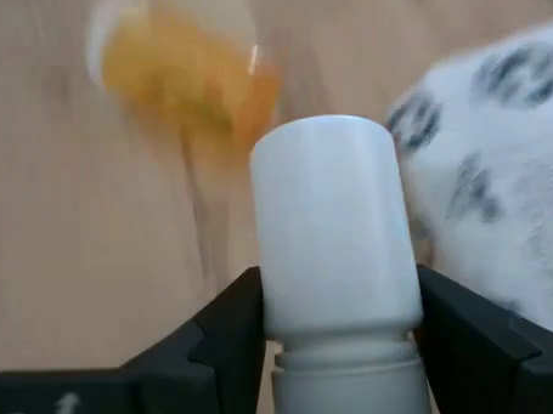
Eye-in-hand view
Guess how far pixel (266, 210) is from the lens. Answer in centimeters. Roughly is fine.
~9 centimeters.
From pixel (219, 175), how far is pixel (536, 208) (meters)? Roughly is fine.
~0.12 meters.
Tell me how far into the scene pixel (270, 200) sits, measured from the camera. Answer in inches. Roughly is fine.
~4 inches.
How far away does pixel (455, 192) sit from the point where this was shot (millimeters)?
~135 millimeters.
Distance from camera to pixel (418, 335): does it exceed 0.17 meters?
No.
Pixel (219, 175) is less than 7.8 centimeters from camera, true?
No.
